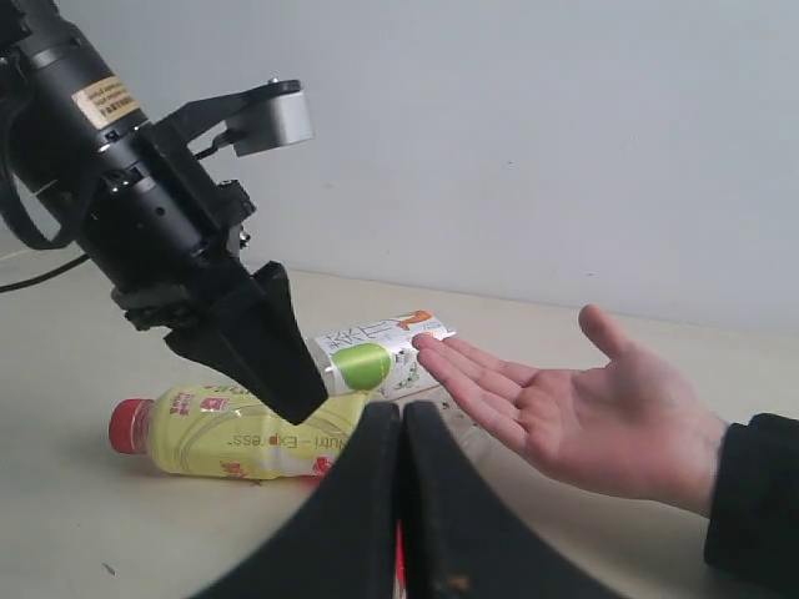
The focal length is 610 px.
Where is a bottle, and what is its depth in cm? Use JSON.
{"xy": [370, 356], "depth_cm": 50.8}
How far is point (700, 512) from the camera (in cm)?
30.5
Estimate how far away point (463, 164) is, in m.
0.703
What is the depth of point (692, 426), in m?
0.313
